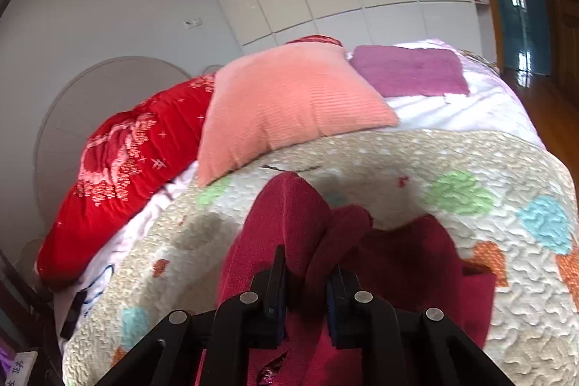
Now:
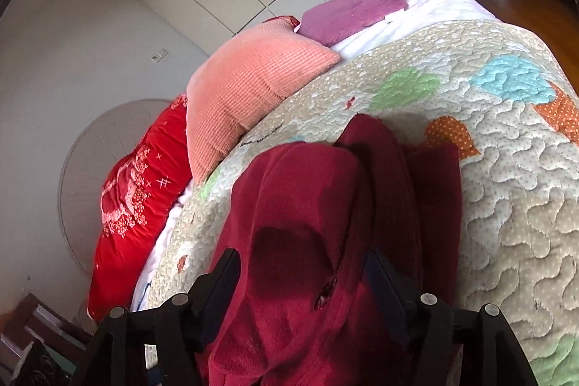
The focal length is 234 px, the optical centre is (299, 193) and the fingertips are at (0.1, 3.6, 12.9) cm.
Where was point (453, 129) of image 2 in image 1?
[495, 257]
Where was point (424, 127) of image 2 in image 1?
[473, 245]
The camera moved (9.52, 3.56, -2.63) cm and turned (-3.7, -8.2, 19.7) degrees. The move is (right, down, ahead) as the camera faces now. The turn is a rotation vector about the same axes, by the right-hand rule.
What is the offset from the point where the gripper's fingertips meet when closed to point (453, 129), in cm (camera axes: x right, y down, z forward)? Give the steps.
In image 1: (495, 257)
Lens distortion: too large to triangulate
Estimated depth: about 16.4 cm
Right of the camera: about 13.3 cm
Down from the camera: about -5.5 cm
Offset = (right, down, depth) - fingertips = (13.3, -5.5, 16.4) - (0.1, 3.6, 12.9) = (13.2, -9.1, 3.5) cm
Between the fingers? no
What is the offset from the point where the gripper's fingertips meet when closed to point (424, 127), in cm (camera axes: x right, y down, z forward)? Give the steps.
In image 1: (473, 245)
Lens distortion: too large to triangulate
Estimated depth: about 18.8 cm
Right of the camera: about 11.6 cm
Down from the camera: about -6.1 cm
Offset = (right, down, depth) - fingertips = (11.6, -6.1, 18.8) - (0.1, 3.6, 12.9) = (11.5, -9.7, 5.9) cm
Between the fingers? no
